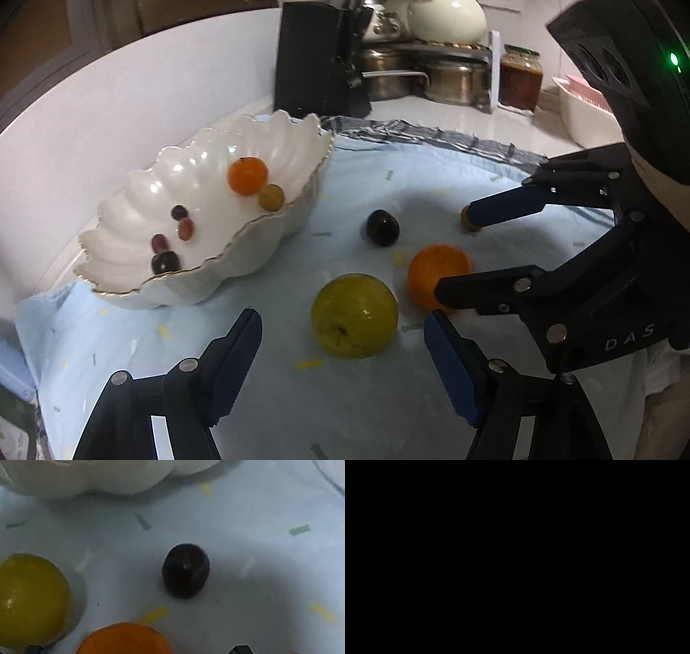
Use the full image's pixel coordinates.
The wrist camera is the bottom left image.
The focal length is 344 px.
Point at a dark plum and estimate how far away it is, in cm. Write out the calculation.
Location: (185, 570)
Edge pixels: (174, 597), (196, 544)
Span in the image = √((196 - 174)² + (597 - 544)²) = 57 px
True span ≈ 3.0 cm
Depth = focal length × true span / span in the image = 344 × 3.0 / 57 = 18.1 cm
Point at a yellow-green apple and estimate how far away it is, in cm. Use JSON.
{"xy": [27, 599], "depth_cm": 14.7}
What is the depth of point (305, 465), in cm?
25.6
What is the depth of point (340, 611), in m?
0.164
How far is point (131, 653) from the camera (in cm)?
13.3
